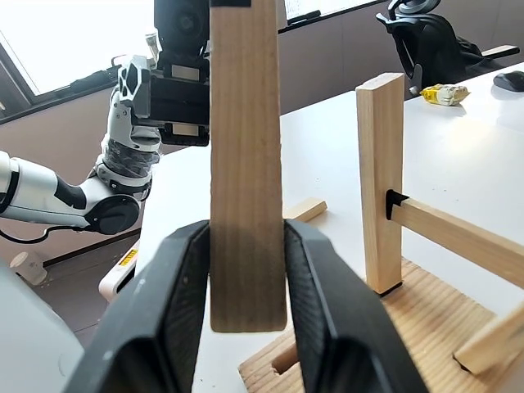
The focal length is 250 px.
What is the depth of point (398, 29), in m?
0.868
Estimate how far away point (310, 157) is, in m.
0.587
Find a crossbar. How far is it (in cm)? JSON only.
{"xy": [454, 234], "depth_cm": 18.3}
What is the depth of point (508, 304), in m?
0.246
